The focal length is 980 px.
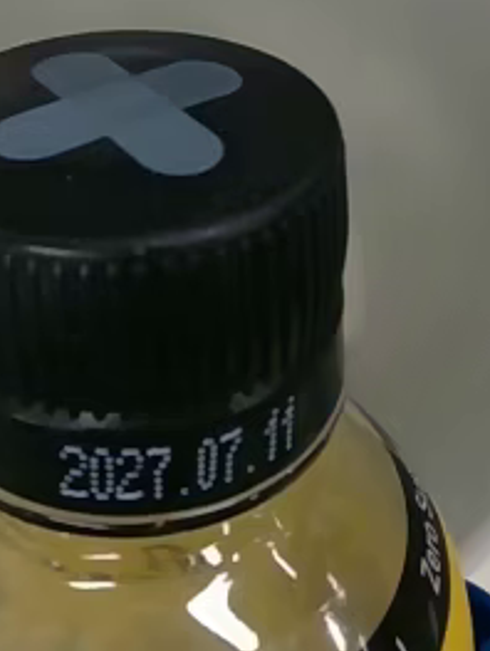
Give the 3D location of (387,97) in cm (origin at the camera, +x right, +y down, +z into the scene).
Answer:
(4.8, -7.7, 32.9)

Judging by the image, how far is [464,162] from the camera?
11.98 inches

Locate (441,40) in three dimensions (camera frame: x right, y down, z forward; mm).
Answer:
(55, -80, 274)

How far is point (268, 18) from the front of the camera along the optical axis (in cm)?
32.7

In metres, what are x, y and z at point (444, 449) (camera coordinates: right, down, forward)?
(0.054, 0.034, 0.278)

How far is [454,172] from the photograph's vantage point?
313 mm

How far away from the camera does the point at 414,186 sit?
347 millimetres

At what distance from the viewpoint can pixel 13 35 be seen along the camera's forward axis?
305 millimetres

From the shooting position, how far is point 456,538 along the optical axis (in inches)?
9.34

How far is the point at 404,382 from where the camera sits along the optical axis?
0.34 m

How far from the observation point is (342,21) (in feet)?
1.01

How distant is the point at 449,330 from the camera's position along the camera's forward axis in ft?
1.04
